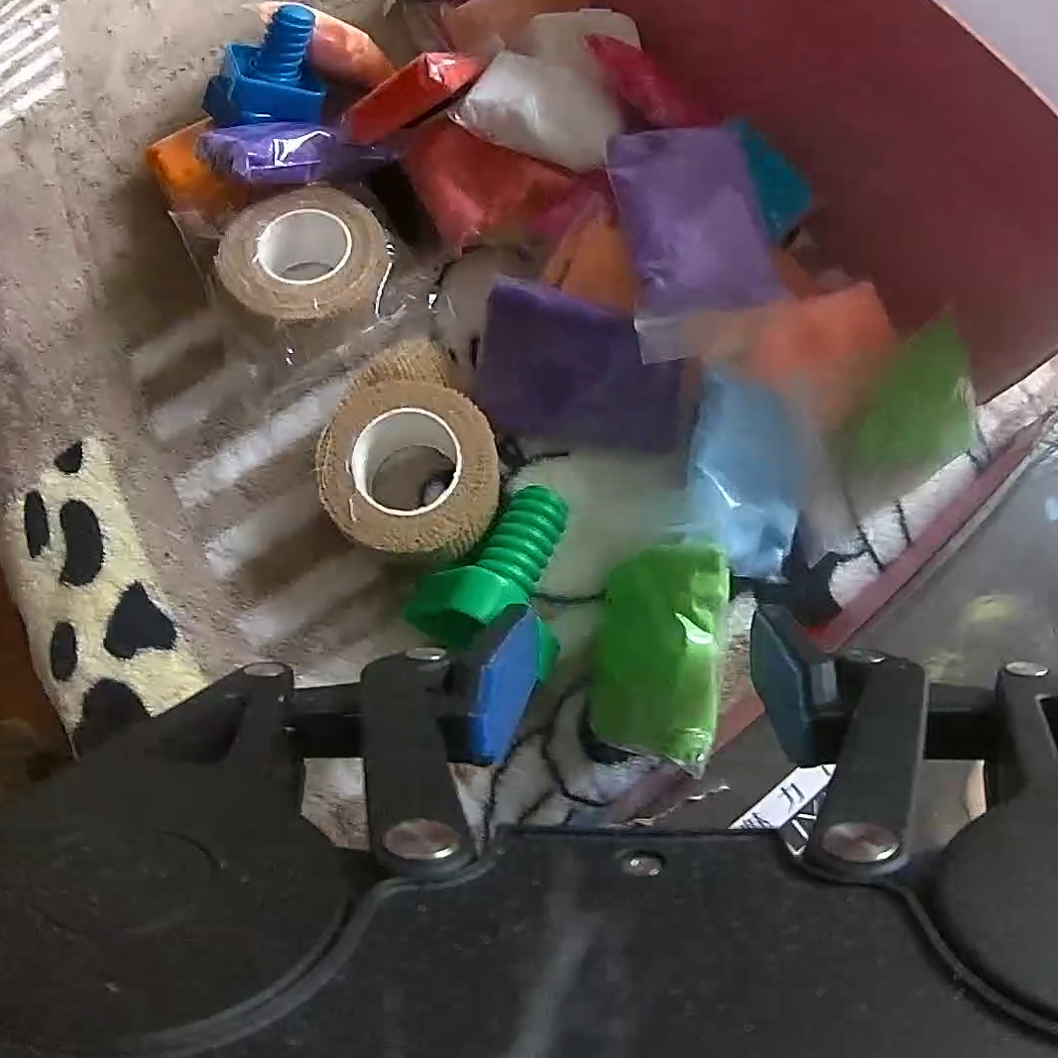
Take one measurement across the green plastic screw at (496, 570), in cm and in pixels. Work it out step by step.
Real size ≈ 5.0 cm
Endpoints: (428, 635), (566, 506)
Size in the image = √((566 − 428)² + (635 − 506)²) = 189 px
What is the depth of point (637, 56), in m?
0.213
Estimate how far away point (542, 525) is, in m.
0.186
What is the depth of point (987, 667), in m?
0.185
